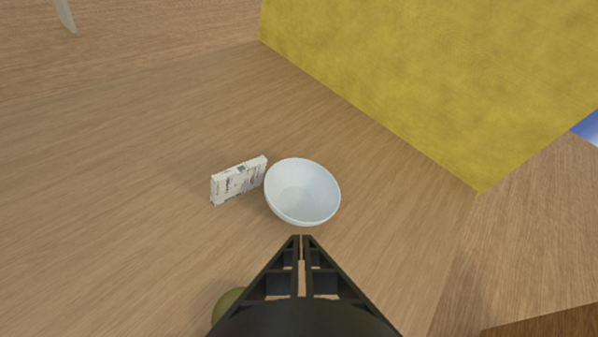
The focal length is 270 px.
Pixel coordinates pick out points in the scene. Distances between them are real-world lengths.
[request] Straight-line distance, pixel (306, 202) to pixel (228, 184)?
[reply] around 19 cm
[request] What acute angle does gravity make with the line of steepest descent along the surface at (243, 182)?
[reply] around 0 deg
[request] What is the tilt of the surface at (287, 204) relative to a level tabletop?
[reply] around 1 deg
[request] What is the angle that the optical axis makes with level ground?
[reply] around 47 deg
